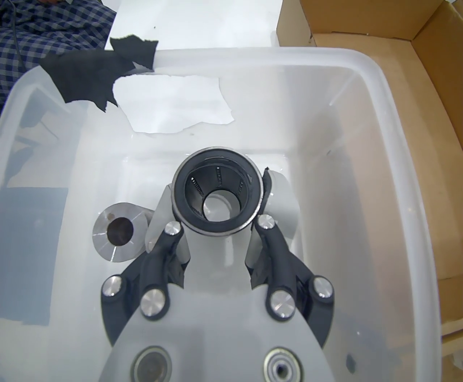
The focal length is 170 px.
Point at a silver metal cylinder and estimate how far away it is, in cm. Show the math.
Position in the image: (116, 232)
Endpoints: (113, 261), (127, 202)
Size in pixels = sqrt((127 - 113)**2 + (261 - 202)**2) = 61 px
True size ~ 3.8 cm
Distance from the camera = focal length * true size / size in pixels = 170 * 3.8 / 61 = 10.6 cm
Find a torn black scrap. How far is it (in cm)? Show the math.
Position in the image: (90, 72)
Endpoints: (97, 48), (110, 102)
Size in pixels = sqrt((110 - 97)**2 + (102 - 48)**2) = 56 px
True size ~ 2.9 cm
Distance from the camera = focal length * true size / size in pixels = 170 * 2.9 / 56 = 8.8 cm
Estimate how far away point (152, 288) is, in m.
0.061
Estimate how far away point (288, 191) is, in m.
0.101
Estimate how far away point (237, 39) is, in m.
0.221
